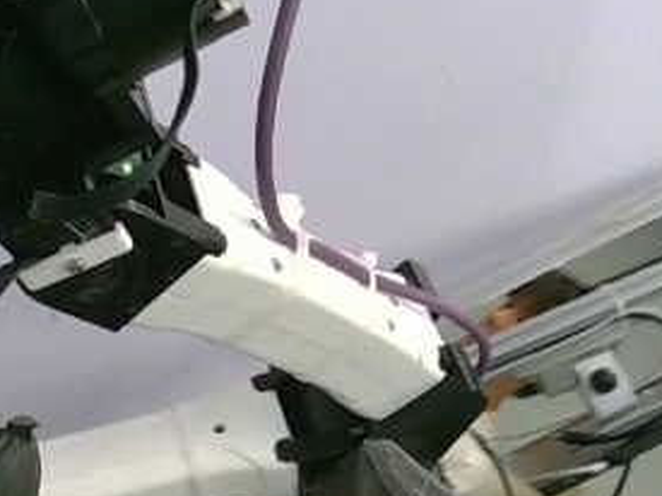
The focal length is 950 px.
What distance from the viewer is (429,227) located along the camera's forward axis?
90.1 cm

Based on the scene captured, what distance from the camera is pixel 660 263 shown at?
33.93 inches

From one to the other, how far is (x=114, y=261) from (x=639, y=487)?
2.756m

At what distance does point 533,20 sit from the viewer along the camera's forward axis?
82.8 cm

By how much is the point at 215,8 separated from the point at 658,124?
708 millimetres

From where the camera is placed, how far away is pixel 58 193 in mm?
303

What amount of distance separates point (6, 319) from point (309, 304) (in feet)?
1.560

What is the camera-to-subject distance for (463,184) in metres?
0.888

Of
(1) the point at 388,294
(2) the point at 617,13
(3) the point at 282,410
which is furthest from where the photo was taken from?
(2) the point at 617,13

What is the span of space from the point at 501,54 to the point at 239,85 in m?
0.226

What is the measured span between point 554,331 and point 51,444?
0.478m

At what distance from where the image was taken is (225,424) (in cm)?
52.2

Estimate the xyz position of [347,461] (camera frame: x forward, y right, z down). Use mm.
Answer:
(513, 9, 117)

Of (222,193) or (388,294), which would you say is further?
(388,294)

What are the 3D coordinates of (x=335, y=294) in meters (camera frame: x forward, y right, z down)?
(0.422, 0.001, 0.021)

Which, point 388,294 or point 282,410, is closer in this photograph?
point 388,294

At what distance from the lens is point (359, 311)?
43.6 cm

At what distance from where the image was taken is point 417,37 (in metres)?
0.808

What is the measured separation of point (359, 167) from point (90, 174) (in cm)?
55.5

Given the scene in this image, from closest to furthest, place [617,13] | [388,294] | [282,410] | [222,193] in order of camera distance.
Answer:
[222,193] < [388,294] < [282,410] < [617,13]

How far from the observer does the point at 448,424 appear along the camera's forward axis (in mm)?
507

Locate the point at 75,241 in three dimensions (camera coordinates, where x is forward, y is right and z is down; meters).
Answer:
(0.313, -0.086, -0.002)
